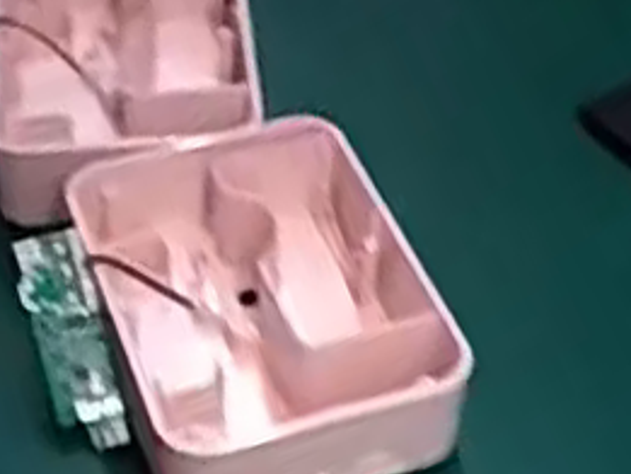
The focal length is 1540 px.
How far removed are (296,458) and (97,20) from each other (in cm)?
25.8

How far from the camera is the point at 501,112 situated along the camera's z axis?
0.741m

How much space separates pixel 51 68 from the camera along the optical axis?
1.987 feet

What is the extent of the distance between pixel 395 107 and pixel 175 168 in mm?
248

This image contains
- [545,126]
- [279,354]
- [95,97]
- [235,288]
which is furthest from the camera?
[545,126]

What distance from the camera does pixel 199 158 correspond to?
51.7 cm

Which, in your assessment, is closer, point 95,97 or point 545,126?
point 95,97

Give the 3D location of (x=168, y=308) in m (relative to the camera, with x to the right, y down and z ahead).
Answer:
(-0.049, 0.024, 0.510)

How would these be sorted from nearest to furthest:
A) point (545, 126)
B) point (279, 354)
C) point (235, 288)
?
point (279, 354), point (235, 288), point (545, 126)

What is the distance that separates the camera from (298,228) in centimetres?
52.5

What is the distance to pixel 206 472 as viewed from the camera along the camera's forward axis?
449mm

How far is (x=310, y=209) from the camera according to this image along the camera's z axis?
53.3 cm

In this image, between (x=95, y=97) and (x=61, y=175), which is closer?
(x=61, y=175)

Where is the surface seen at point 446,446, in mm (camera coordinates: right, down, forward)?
(40, 64, 479)

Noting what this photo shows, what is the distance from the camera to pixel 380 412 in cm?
45.4

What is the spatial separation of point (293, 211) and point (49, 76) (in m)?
0.138

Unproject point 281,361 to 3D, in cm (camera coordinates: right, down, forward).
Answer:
(-1.1, 3.9, 47.8)

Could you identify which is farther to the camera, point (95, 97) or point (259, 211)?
point (95, 97)

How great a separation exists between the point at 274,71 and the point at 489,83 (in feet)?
0.583

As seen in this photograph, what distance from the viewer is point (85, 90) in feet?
1.967

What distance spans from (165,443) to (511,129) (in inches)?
13.98

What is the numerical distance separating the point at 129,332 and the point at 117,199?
0.058m

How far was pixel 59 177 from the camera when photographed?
519 mm
